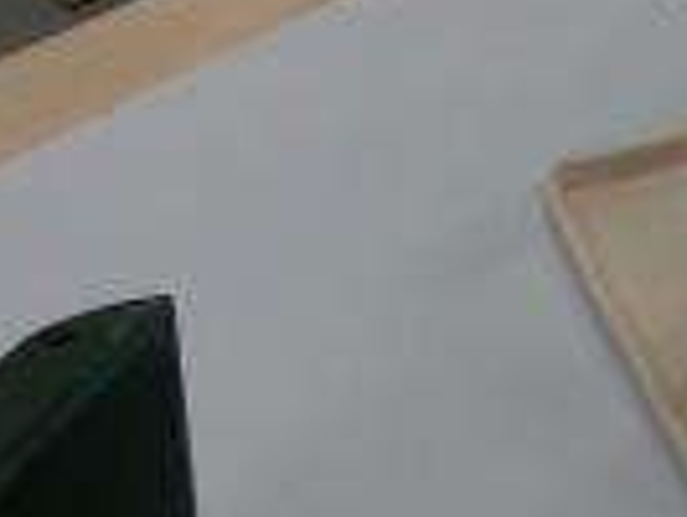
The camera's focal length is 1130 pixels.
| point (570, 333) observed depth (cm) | 32.7 |
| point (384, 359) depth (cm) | 32.9 |
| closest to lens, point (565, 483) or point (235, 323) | point (565, 483) |
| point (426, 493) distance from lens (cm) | 29.3 |
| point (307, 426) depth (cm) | 31.5 |
